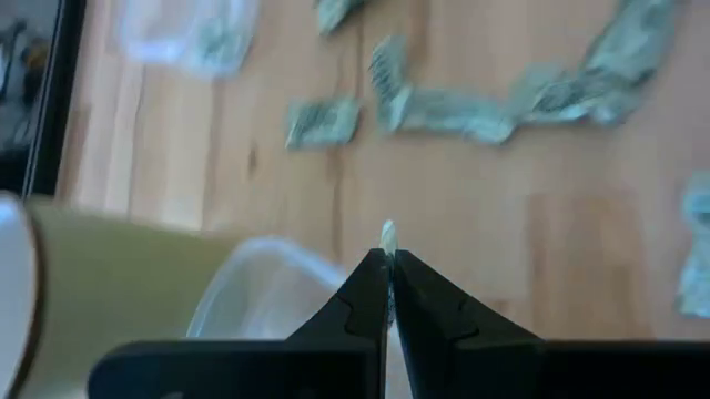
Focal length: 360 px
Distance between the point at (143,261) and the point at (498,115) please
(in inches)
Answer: 7.3 in
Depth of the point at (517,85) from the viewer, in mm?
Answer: 176 mm
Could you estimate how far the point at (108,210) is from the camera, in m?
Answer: 0.322 m
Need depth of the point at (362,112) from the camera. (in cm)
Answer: 21.5 cm
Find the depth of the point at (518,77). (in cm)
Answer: 17.7 cm
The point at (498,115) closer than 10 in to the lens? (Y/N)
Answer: Y
